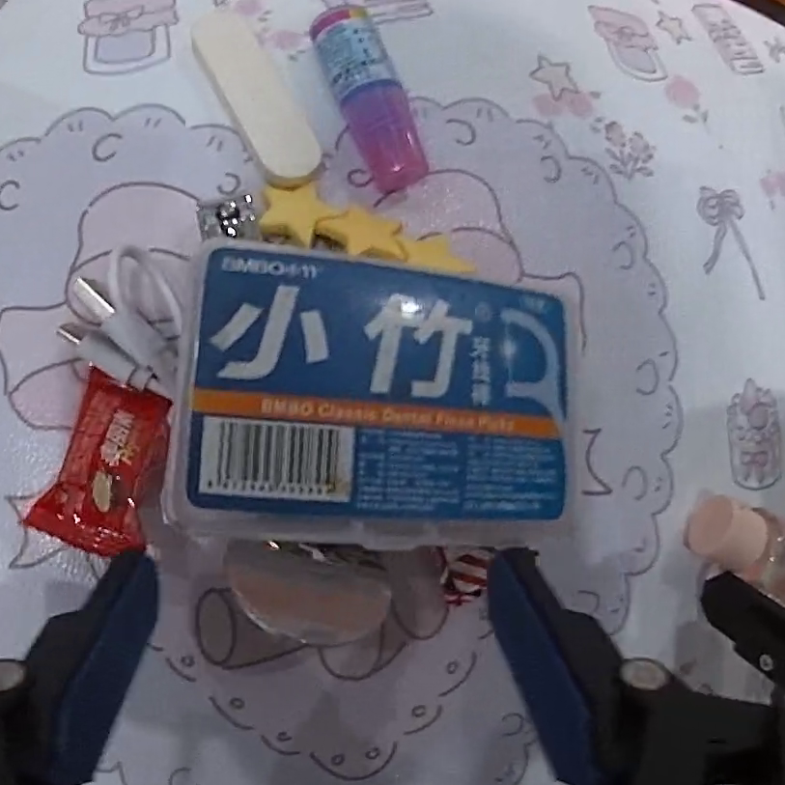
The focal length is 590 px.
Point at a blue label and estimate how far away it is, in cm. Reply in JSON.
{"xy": [349, 387], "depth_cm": 10.5}
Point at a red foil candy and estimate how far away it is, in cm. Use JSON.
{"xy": [118, 439], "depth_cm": 12.7}
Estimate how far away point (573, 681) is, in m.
0.075
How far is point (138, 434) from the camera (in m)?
0.129
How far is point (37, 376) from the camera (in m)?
0.137
